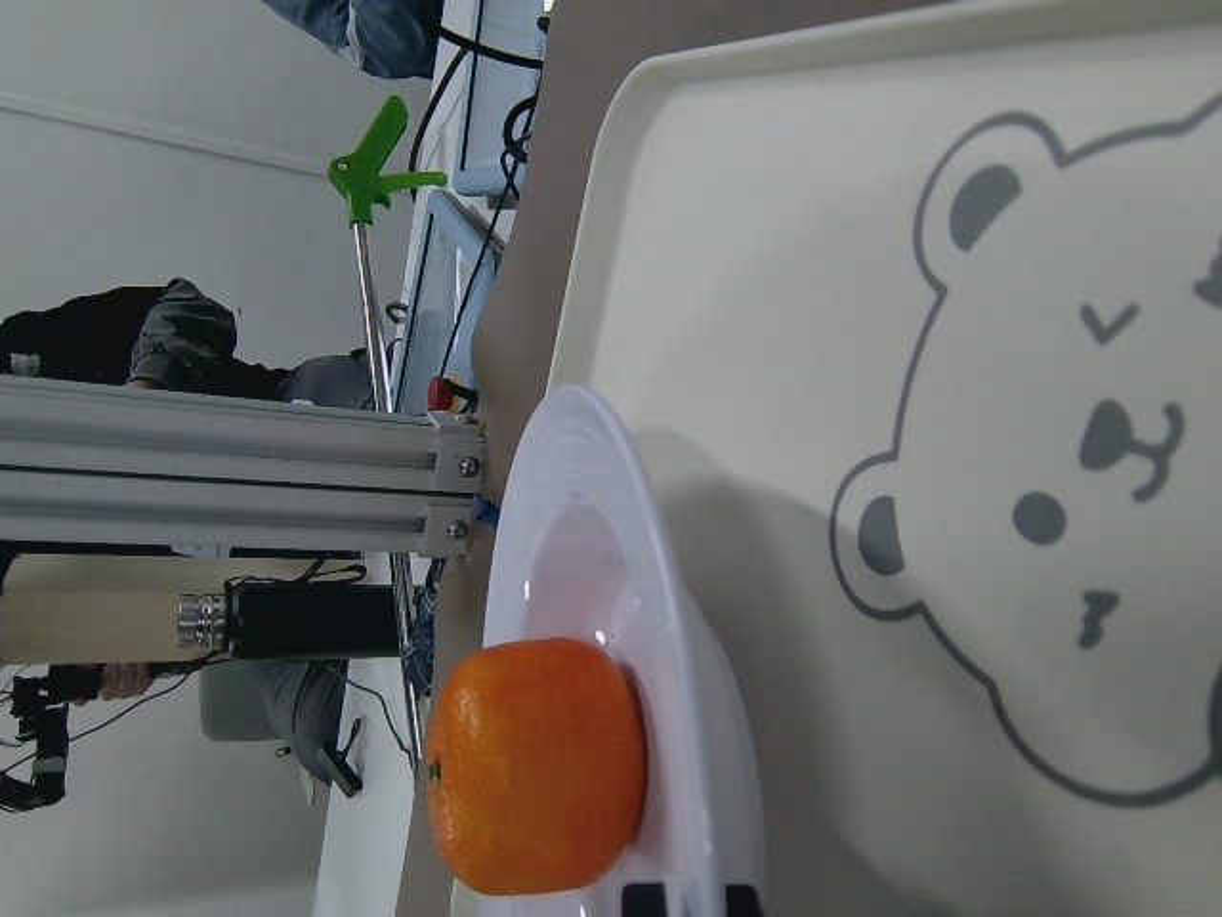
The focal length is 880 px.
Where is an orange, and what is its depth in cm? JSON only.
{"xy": [537, 730], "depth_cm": 19.6}
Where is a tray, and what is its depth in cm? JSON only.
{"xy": [892, 300], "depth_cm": 19.2}
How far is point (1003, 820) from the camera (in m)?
0.157
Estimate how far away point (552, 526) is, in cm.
26.6
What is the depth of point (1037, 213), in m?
0.161
